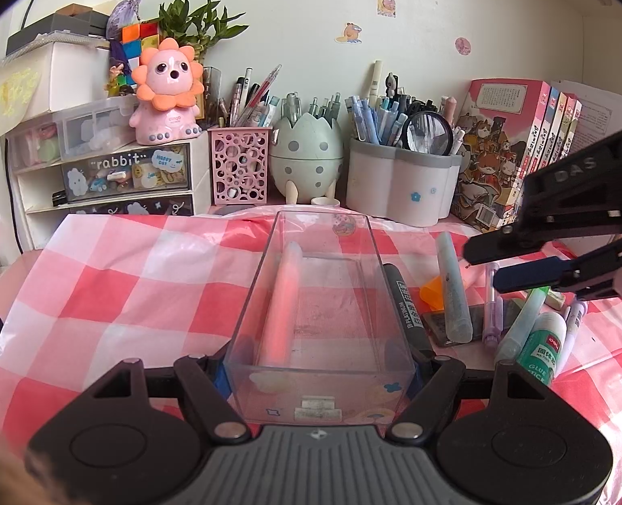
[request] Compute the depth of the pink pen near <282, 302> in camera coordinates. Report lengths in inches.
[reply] Its depth is about 7.1 inches.
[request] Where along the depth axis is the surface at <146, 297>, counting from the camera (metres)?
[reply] Roughly 0.189 metres from the viewpoint.
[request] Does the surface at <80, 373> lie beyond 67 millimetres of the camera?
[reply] yes
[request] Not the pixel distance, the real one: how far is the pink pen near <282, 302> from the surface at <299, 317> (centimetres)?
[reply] About 2.0 centimetres, straight-line.
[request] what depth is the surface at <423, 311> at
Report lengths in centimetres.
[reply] That's 20.4 centimetres.
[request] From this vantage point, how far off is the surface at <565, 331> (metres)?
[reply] Approximately 0.149 metres.
